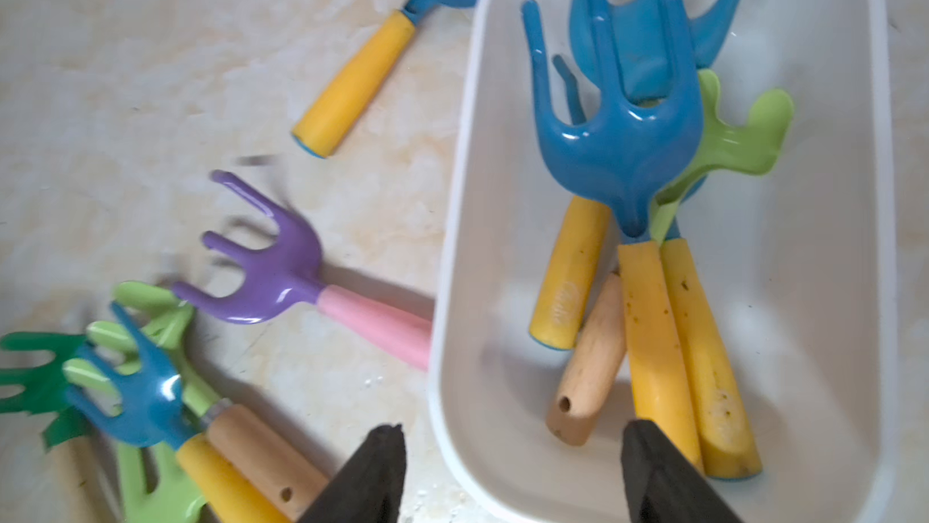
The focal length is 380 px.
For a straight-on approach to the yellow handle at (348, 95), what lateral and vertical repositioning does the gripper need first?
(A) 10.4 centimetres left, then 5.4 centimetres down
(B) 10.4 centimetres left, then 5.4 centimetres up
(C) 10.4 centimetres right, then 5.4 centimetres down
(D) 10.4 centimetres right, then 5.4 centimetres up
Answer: (B)
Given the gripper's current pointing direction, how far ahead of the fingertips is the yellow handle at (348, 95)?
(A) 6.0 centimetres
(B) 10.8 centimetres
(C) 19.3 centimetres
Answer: (C)
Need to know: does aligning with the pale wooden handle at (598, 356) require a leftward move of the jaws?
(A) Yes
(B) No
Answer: (B)
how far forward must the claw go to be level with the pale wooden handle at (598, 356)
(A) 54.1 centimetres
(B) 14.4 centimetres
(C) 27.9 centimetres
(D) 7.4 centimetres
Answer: (D)
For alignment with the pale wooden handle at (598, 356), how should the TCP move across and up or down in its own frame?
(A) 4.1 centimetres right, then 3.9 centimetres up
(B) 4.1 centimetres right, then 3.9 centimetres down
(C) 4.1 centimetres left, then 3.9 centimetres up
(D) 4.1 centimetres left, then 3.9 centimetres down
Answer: (B)
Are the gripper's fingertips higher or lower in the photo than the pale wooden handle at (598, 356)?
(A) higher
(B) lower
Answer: (B)
